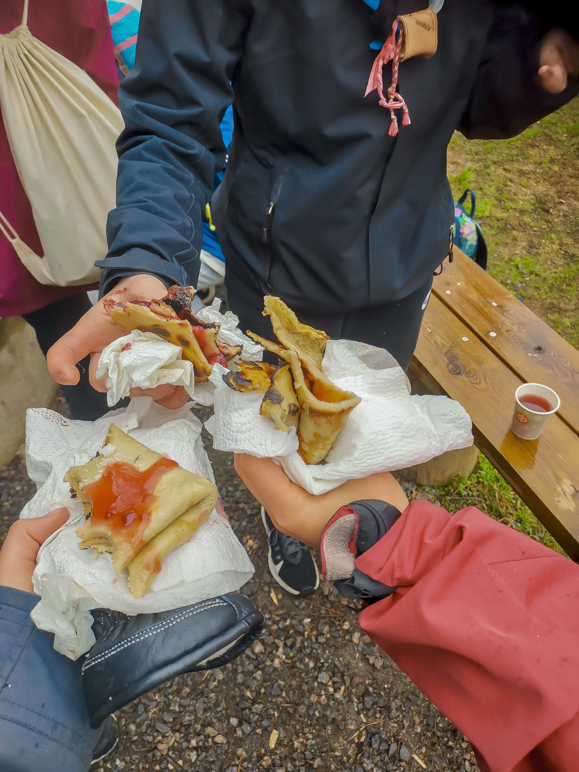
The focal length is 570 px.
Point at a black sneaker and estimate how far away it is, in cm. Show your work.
Location: (290, 561)
Edges: (261, 507), (309, 593)
Size in pixels = √((309 - 261)² + (593 - 507)²) = 98 px
Physical size ≈ 18.4 cm
Distance = focal length × physical size / size in pixels = 570 × 18.4 / 98 = 107.0 cm
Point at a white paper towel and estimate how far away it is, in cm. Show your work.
Location: (365, 428)
Edges: (208, 428), (467, 414)
Size in pixels = √((467 - 208)² + (428 - 414)²) = 259 px
Physical size ≈ 25.5 cm
Distance = focal length × physical size / size in pixels = 570 × 25.5 / 259 = 56.1 cm
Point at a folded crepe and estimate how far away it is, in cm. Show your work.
Location: (138, 506)
Edges: (104, 442), (164, 557)
Size in pixels = √((164 - 104)² + (557 - 442)²) = 130 px
Physical size ≈ 12.1 cm
Distance = focal length × physical size / size in pixels = 570 × 12.1 / 130 = 53.1 cm
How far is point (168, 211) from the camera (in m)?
0.631
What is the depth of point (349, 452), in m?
0.547
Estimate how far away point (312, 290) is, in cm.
77.5
